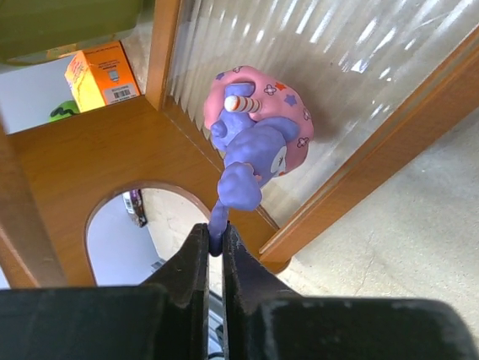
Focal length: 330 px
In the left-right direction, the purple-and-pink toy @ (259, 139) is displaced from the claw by 0.019 m right.
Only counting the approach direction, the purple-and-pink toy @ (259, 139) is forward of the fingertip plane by 0.031 m.
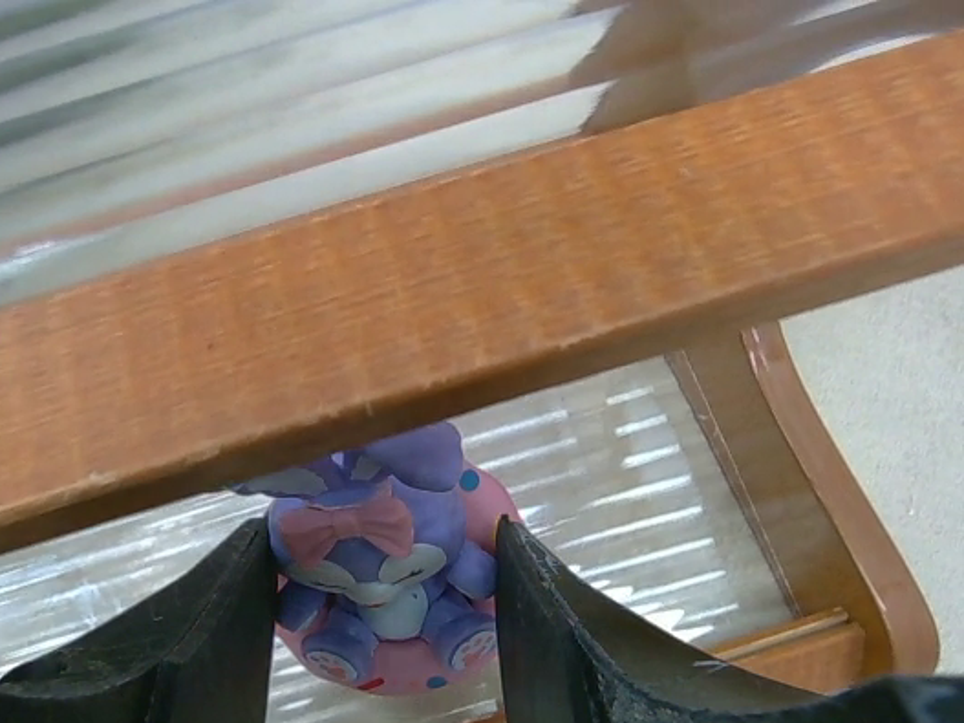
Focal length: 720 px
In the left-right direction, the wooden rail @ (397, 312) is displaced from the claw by 0.002 m right.
